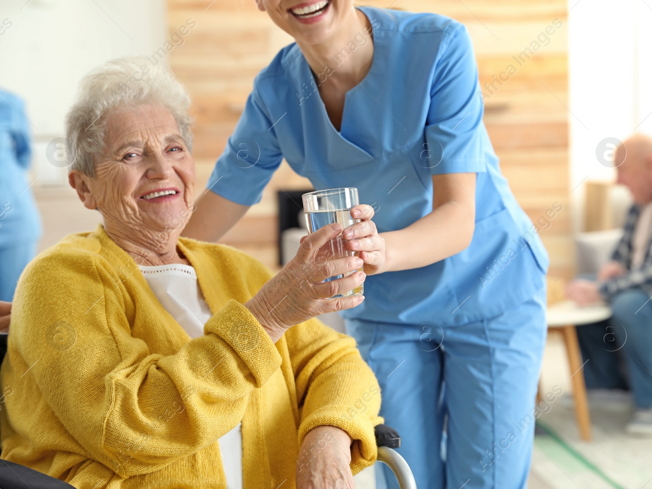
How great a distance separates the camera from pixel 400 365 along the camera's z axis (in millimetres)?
1284

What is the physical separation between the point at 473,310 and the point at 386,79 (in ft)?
1.57

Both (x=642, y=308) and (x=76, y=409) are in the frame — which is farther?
(x=642, y=308)

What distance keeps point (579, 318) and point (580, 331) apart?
16.1 inches

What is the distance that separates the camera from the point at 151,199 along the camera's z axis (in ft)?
3.76

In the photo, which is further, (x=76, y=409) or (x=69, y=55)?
(x=69, y=55)

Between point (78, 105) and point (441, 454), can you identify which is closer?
point (78, 105)

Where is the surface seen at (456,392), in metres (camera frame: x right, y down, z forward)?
(0.26, 0.30, 1.27)

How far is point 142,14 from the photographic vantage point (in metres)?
3.66

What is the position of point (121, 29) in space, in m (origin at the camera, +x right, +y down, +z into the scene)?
(-1.16, -1.22, 3.63)

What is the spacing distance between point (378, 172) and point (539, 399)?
2.11 m

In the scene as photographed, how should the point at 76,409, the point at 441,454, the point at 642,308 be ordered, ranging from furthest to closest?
the point at 642,308, the point at 441,454, the point at 76,409

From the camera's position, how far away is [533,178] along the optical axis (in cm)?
392

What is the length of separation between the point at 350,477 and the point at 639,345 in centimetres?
218

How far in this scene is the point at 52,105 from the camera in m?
3.58

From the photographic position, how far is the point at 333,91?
1273 mm

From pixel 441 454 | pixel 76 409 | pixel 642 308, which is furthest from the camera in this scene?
pixel 642 308

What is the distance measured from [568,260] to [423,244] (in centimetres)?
331

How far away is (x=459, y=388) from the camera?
1.27 meters

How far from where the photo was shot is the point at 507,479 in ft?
4.09

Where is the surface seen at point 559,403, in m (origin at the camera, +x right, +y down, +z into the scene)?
(1.15, 0.78, 3.10)

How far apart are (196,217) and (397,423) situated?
62cm

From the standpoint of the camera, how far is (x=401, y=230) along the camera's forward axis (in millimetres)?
1028
